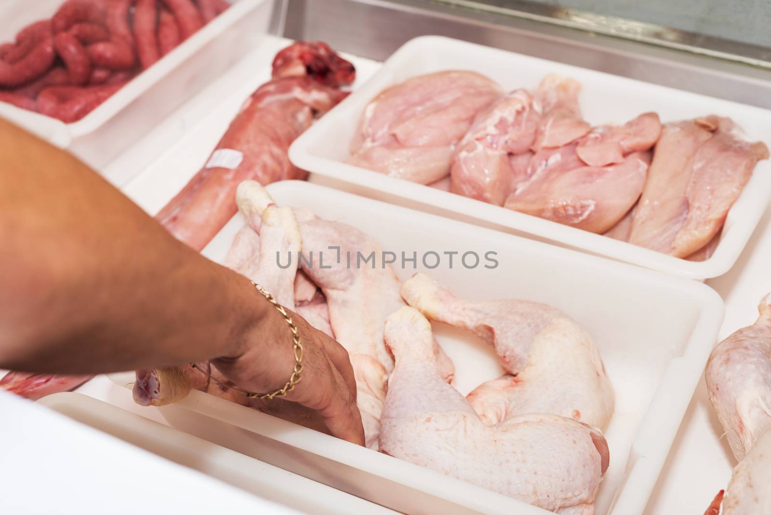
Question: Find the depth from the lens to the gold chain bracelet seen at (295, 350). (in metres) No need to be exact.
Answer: 0.75 m

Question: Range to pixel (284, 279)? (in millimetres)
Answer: 984 mm

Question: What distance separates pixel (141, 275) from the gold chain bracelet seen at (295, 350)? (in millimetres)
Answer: 190 mm

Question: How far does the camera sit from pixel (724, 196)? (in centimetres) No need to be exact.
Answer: 103 cm

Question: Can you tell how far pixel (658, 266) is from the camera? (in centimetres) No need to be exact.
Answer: 98 cm

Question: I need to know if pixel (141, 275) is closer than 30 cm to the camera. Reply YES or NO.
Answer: NO

